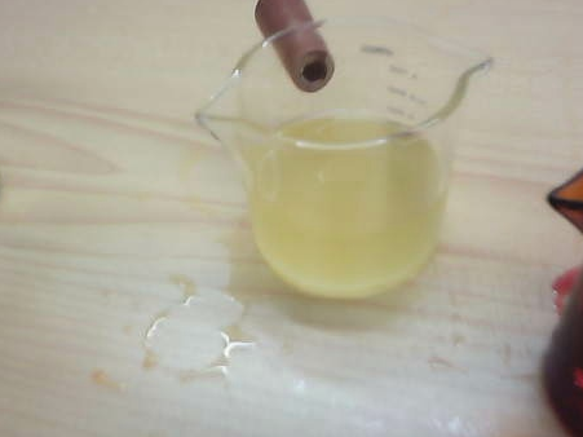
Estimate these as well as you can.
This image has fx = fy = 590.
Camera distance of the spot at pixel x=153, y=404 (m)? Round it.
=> Approximately 0.15 m
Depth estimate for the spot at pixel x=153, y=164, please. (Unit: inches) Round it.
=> Approximately 9 in
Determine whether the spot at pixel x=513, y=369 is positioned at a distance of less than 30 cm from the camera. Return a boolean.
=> True
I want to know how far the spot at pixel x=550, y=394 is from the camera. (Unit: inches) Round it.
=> Approximately 6 in
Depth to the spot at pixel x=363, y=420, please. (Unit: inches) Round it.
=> Approximately 6 in
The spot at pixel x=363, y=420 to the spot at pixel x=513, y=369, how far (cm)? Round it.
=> Approximately 4 cm
